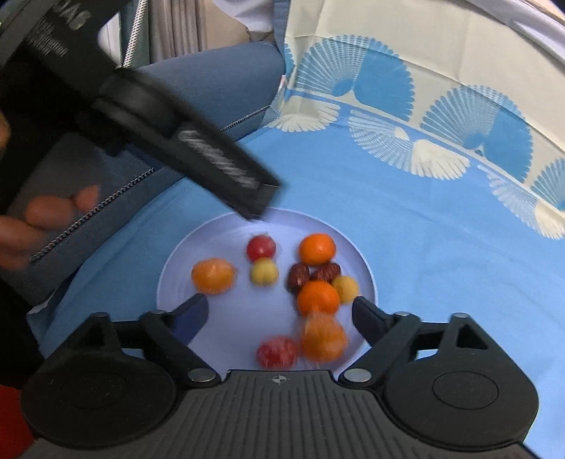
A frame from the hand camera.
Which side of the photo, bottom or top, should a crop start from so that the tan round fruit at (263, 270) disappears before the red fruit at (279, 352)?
top
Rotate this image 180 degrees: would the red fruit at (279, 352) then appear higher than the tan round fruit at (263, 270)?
yes
